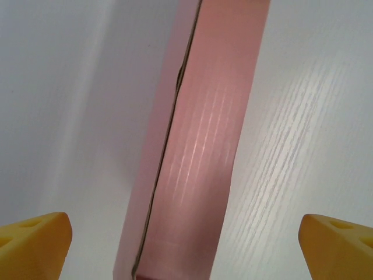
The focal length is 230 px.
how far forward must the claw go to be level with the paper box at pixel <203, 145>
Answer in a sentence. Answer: Ignoring sideways offset, the paper box at pixel <203, 145> is ahead of the fingertips along the approach axis by 0.7 inches.
